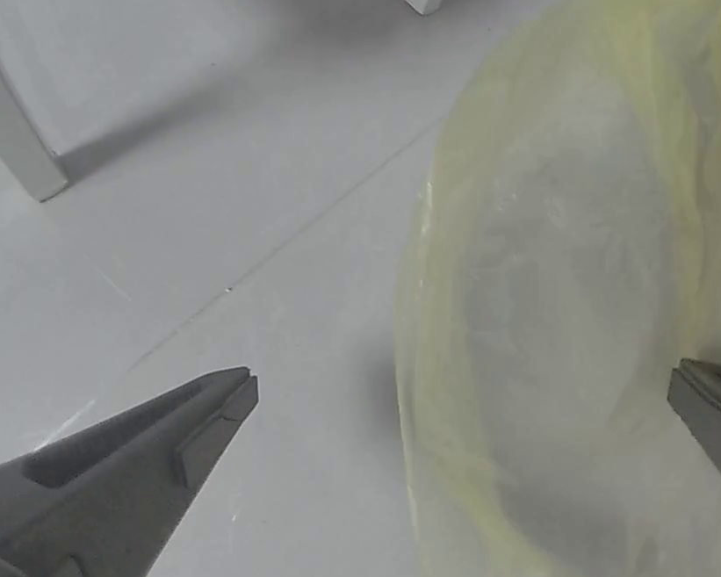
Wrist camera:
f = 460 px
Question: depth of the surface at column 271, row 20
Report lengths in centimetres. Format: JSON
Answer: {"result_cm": 32.6}

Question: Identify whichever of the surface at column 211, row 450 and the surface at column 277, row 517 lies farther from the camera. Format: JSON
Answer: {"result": "surface at column 277, row 517"}

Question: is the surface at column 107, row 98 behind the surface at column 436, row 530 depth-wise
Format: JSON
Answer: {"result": true}

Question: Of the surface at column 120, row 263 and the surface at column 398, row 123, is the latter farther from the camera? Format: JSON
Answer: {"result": true}

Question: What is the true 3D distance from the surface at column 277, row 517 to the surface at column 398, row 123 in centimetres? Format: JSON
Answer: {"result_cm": 25.9}

